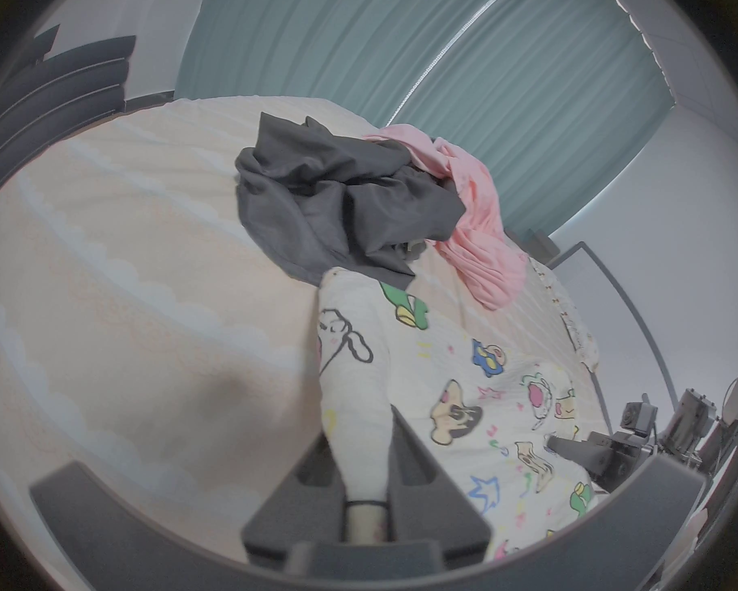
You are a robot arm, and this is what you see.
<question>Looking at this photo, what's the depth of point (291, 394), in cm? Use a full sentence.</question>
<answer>The distance from the camera to point (291, 394) is 10.0 centimeters.</answer>
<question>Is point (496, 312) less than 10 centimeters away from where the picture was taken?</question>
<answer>Nope.</answer>
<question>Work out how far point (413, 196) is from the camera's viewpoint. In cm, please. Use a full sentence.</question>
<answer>In this image, the depth of point (413, 196) is roughly 18.8 centimeters.</answer>
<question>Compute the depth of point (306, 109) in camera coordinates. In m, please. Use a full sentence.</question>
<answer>Looking through the camera, point (306, 109) is about 0.490 meters away.</answer>
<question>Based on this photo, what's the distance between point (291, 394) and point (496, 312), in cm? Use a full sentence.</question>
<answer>From point (291, 394) to point (496, 312) it is 36.4 centimeters.</answer>
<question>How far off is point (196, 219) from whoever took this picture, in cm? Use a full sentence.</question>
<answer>In camera coordinates, point (196, 219) has a depth of 12.1 centimeters.</answer>
